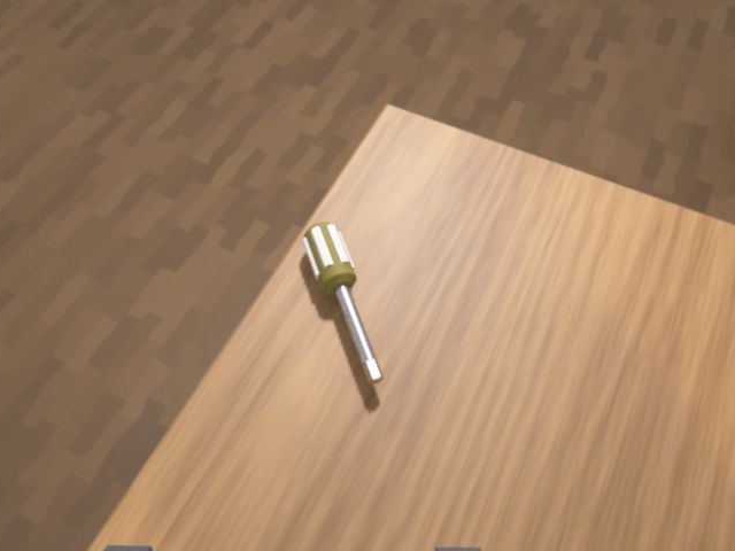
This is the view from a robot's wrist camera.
**which is nearer, the screwdriver at pixel (x=340, y=285) or the surface at (x=673, y=68)**
the screwdriver at pixel (x=340, y=285)

**From this vantage point, how far off is the surface at (x=302, y=124) in m? A rough figure will do.**
1.3 m

**Need depth of the surface at (x=687, y=150) from the camera. (in m) A rough figure will do.**
1.3 m

**i need the depth for the surface at (x=617, y=429)
(in m) A rough figure will do.**
0.3 m

**I'm trying to tell which is farther from the camera, the surface at (x=549, y=108) or the surface at (x=239, y=235).**
the surface at (x=549, y=108)

**Checking: how far is the surface at (x=424, y=427) from my camera right now in m? A rough figure will do.**
0.3 m

